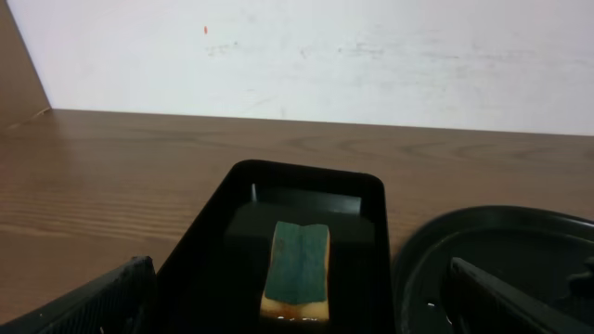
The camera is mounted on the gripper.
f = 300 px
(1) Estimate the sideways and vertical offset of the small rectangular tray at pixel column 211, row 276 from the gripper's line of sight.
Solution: Left: 8.4 centimetres and down: 14.9 centimetres.
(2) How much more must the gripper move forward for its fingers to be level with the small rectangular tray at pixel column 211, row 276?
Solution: 14.2 centimetres.
